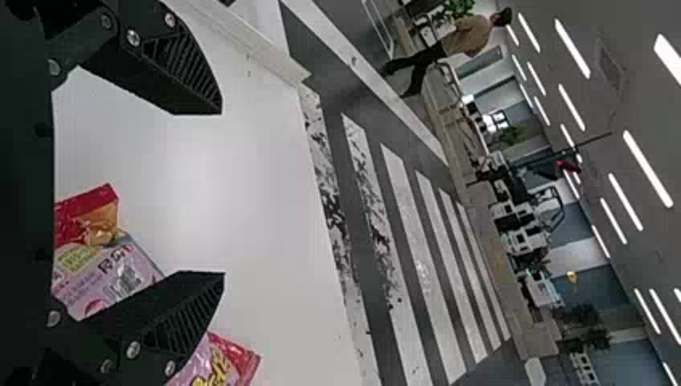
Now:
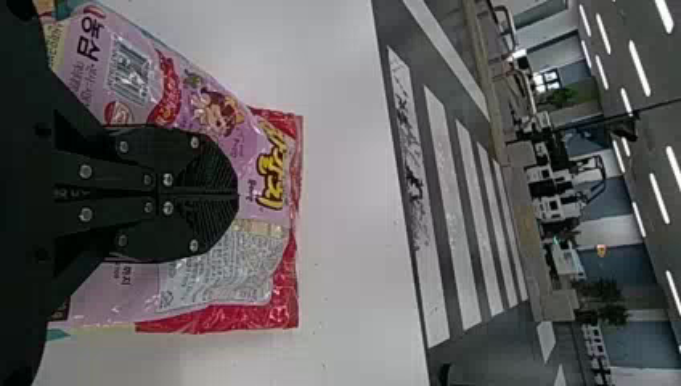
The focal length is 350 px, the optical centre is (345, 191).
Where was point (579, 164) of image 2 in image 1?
[537, 196]
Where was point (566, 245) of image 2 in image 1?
[538, 276]
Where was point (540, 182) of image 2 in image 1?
[504, 217]
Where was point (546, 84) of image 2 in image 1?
[496, 124]
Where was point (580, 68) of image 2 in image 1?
[523, 107]
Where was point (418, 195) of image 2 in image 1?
[385, 252]
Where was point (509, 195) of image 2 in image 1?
[477, 234]
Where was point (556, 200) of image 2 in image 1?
[522, 232]
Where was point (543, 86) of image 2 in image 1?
[493, 126]
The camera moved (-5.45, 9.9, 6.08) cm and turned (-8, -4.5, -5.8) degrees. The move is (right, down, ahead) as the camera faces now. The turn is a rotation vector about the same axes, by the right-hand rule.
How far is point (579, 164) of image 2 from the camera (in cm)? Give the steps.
In image 1: (537, 196)
Lens distortion: small
Corrected for the turn = (537, 196) rotated by (8, 4.5, 5.8) degrees = (576, 168)
Disparity in y = 168 - 164 = 4 px, too small to triangulate
Depth by eye ~ 967.2 cm
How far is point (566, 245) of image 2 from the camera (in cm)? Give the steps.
In image 1: (538, 276)
Lens distortion: small
Corrected for the turn = (538, 276) rotated by (8, 4.5, 5.8) degrees = (562, 249)
Disparity in x = 562 - 566 = -4 px, too small to triangulate
Depth by eye ~ 785.9 cm
